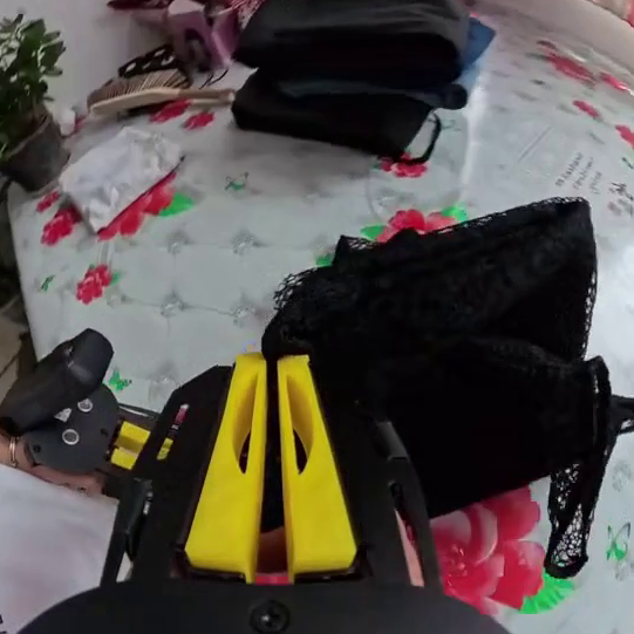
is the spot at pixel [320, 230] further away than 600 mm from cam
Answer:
nope
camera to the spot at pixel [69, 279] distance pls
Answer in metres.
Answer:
0.515 m
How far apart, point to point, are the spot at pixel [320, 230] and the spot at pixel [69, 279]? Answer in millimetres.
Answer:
471 mm
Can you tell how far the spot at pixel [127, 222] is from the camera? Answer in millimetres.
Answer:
561 mm
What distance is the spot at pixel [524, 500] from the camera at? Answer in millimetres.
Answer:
297 mm
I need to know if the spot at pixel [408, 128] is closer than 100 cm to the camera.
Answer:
yep
